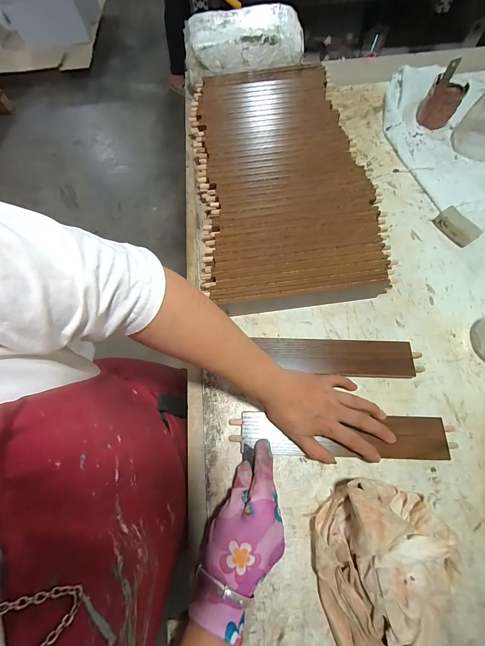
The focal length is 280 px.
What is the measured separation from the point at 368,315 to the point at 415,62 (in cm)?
67.4

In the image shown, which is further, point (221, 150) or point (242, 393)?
point (221, 150)

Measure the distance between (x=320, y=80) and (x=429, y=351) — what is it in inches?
22.37

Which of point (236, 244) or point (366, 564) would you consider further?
point (236, 244)

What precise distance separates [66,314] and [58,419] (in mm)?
67

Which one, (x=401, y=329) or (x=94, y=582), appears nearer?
(x=94, y=582)

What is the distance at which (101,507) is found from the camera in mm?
169

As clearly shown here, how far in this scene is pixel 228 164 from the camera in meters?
0.487

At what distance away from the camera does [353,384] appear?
0.384 m

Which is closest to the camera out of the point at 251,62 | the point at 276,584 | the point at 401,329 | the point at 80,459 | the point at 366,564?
the point at 80,459

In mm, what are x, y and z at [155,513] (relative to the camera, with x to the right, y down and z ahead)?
(-73, 160, 232)

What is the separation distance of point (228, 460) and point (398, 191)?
549mm

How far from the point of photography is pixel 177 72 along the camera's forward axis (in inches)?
82.64

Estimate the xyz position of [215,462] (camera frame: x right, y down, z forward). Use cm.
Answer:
(-3.4, 18.0, 35.6)

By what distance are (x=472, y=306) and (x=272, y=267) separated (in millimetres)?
319

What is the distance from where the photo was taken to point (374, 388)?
1.267ft

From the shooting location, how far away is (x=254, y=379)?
30.9 centimetres

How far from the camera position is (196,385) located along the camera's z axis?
1.302 ft

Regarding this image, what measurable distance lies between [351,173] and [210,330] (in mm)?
394

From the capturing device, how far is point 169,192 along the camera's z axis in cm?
173.3

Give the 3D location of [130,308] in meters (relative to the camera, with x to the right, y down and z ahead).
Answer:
(-0.089, -0.012, 0.220)

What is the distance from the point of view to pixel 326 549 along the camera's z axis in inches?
11.72

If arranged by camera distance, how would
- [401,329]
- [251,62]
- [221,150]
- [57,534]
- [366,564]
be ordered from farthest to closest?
[251,62] > [221,150] > [401,329] > [366,564] > [57,534]
